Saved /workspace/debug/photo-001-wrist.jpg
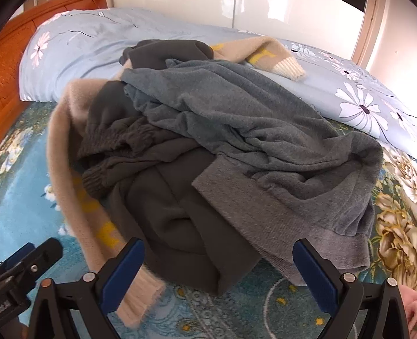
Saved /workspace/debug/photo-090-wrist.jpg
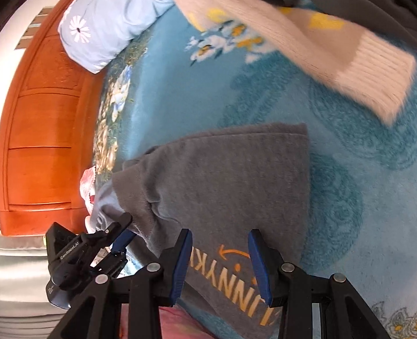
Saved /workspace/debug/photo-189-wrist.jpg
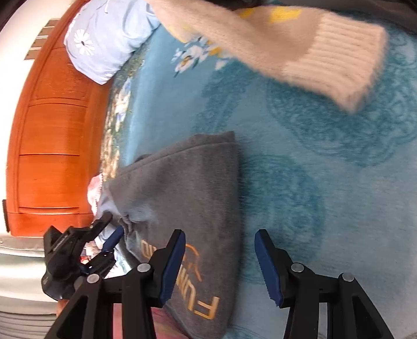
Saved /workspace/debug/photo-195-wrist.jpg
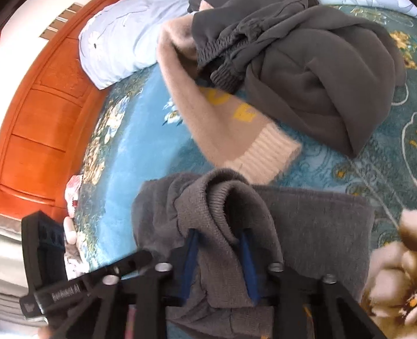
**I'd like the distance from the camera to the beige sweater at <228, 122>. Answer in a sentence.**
That's 22.5 cm.

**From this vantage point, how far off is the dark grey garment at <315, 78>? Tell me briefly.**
Approximately 14.3 cm.

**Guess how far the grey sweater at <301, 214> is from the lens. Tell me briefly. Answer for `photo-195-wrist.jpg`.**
11.3 cm from the camera.

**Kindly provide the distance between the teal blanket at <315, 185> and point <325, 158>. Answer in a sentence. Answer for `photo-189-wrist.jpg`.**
I get 1.8 cm.

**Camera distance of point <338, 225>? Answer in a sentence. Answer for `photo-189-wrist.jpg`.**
That's 7.9 cm.

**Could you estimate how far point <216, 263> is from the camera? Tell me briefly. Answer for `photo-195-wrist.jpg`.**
Somewhere near 11.0 cm.

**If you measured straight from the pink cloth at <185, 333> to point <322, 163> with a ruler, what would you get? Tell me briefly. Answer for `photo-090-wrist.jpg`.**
Roughly 28.5 cm in a straight line.

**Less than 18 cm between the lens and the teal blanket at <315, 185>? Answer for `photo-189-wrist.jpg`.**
yep

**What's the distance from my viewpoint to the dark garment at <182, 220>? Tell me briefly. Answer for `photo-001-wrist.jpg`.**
Close to 16.3 cm.

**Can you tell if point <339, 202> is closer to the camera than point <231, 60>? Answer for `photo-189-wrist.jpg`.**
yep

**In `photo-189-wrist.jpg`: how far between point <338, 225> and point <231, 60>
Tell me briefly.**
Looks like 17.3 cm.

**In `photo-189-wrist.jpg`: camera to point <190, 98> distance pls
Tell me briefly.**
Close to 20.7 cm.

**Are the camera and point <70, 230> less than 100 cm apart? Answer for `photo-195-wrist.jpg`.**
yep

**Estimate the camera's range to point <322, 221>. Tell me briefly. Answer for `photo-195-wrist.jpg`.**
Estimated at 10.2 cm.

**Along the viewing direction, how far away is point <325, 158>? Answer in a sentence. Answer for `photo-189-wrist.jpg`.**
Point <325, 158> sits about 9.1 cm away.

